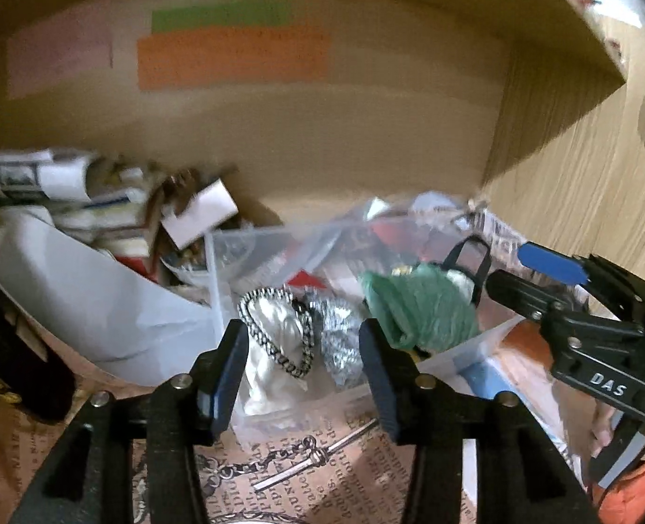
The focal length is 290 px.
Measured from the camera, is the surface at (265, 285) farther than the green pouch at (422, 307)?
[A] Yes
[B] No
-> [A]
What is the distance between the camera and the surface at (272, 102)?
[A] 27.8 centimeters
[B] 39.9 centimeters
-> [A]
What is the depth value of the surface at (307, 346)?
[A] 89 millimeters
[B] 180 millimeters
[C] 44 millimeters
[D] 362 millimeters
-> [B]
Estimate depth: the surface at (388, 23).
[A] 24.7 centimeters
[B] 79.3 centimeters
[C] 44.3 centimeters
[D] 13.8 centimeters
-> [A]
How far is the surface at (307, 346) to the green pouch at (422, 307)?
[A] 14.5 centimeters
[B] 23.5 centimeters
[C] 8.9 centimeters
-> [C]
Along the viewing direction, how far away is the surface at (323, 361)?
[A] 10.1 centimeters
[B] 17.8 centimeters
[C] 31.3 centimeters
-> [B]
